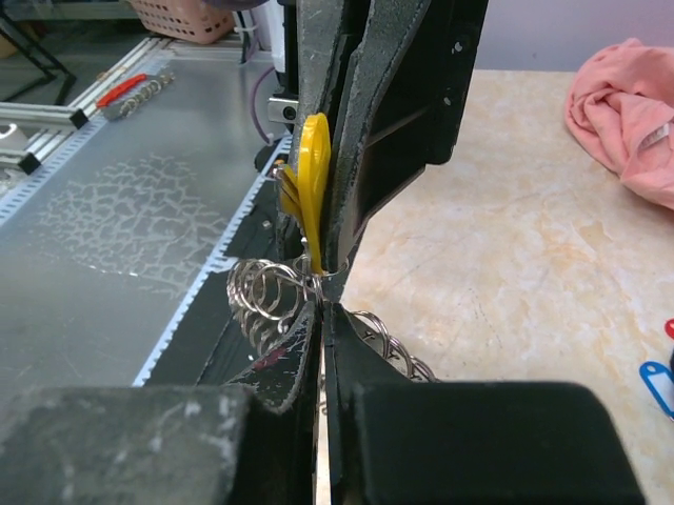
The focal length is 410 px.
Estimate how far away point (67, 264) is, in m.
0.509
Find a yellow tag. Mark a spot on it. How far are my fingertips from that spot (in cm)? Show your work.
Where the fingertips would meet: pixel (326, 312), depth: about 14.9 cm
Yellow tag: pixel (314, 144), depth: about 8.6 cm
Ahead = object depth - fingertip depth = 8.6 - 14.9 = -6.3 cm
Right of the fingertips: about -0.1 cm
Down from the fingertips: about -4.3 cm
Straight-line distance = sqrt(ahead^2 + right^2 + down^2) = sqrt((-6.3)^2 + (-0.1)^2 + (-4.3)^2) = 7.6 cm
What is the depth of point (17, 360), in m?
0.434
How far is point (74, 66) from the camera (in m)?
2.678
